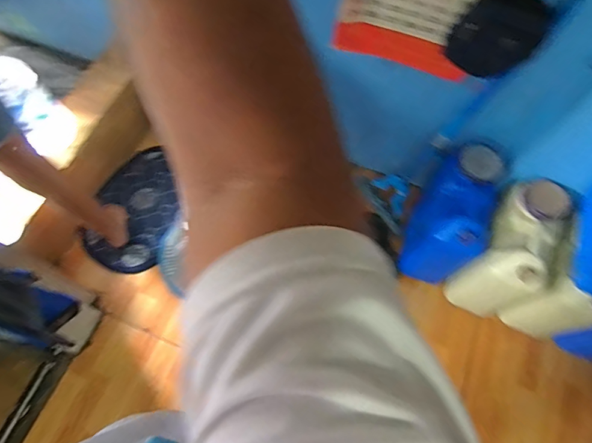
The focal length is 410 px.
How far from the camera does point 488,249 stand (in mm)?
1175

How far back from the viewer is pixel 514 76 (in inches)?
38.73

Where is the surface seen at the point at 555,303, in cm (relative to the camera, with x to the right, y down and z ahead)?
(71.2, 22.4, 114.8)

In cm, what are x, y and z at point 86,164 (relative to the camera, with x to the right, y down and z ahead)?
(-69.2, -18.7, 133.7)

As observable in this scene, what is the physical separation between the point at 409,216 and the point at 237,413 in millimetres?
1395

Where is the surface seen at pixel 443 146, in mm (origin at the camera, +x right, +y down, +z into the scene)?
(439, -223, 1228)

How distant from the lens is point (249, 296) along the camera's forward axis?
0.520 ft

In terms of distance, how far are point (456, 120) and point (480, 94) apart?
103 mm

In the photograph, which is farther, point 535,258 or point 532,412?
point 532,412

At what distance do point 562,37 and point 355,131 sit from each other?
0.59 meters

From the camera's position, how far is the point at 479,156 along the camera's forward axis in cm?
117.3

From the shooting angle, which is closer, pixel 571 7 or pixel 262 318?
pixel 262 318

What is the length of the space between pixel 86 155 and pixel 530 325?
1.51 m

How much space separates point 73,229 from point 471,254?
4.102ft

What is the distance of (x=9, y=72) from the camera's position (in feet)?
3.65

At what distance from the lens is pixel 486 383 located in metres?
1.31

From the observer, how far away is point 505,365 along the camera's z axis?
1.30 meters

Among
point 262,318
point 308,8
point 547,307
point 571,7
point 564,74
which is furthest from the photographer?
point 547,307

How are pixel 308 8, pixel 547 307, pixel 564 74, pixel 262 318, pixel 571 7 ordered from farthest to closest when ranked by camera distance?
pixel 547 307 → pixel 308 8 → pixel 564 74 → pixel 571 7 → pixel 262 318

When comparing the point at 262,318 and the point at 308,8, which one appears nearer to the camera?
the point at 262,318

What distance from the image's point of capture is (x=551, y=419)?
4.102 ft

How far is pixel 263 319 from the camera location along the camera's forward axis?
0.503 ft

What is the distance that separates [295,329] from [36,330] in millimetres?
1002
